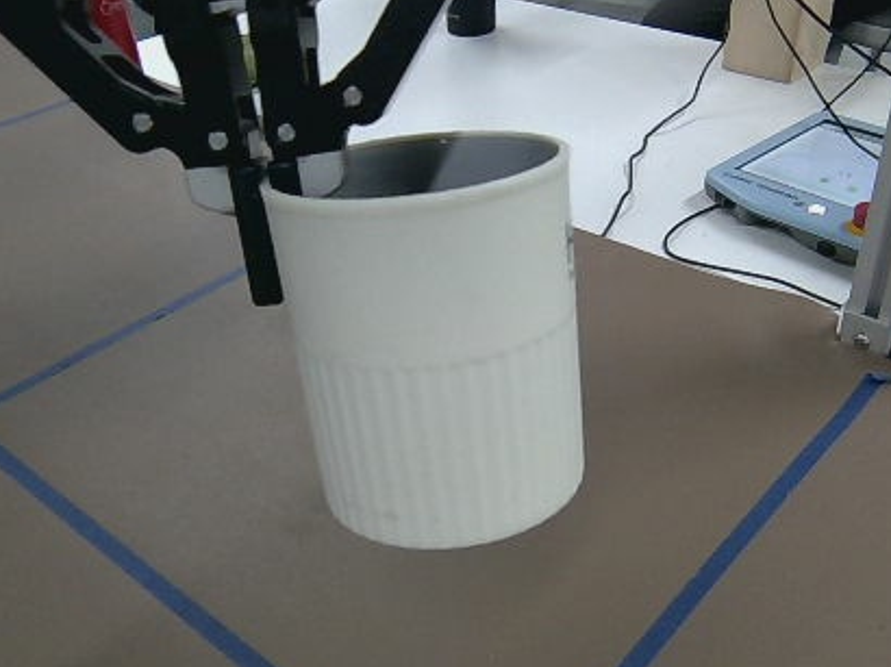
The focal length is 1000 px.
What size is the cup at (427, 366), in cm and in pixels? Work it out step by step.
True size ≈ 13.5 cm
Edge pixels: (413, 137), (439, 547)
Size in pixels = √((439 - 413)² + (547 - 137)²) = 411 px
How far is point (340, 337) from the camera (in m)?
0.298
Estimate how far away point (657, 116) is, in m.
1.155
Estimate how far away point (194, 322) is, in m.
0.656
